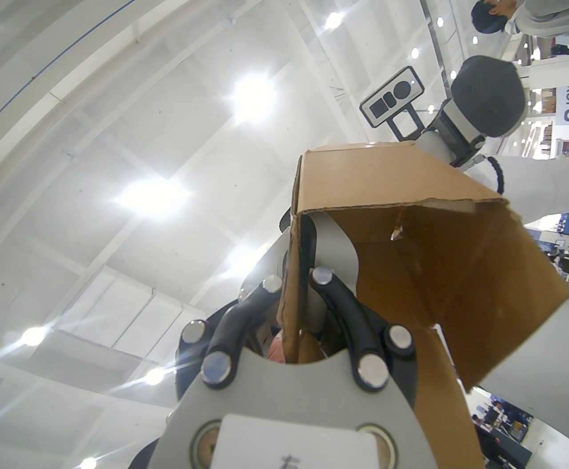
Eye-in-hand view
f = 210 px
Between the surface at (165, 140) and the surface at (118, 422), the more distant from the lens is the surface at (118, 422).
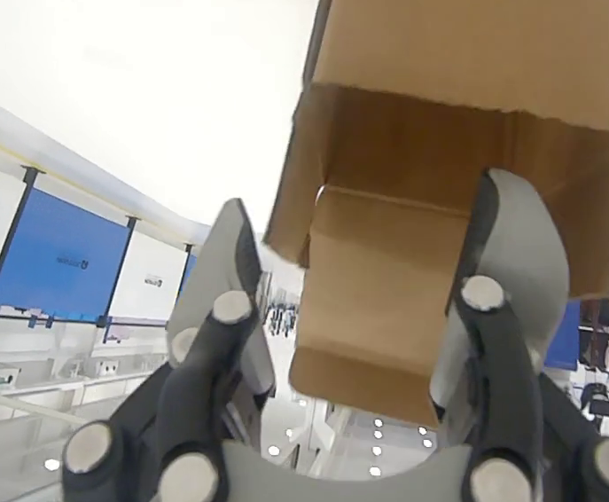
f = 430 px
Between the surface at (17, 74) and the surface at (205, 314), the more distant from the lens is the surface at (17, 74).
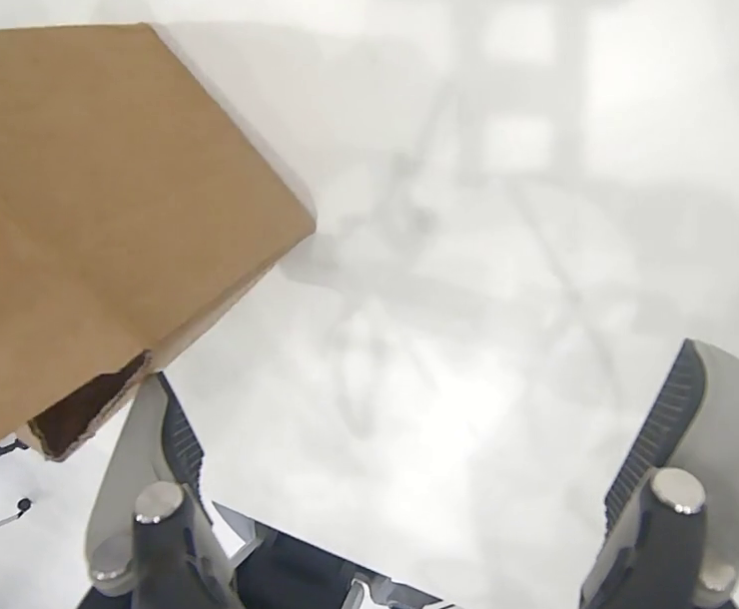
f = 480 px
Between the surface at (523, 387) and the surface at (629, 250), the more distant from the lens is the surface at (523, 387).
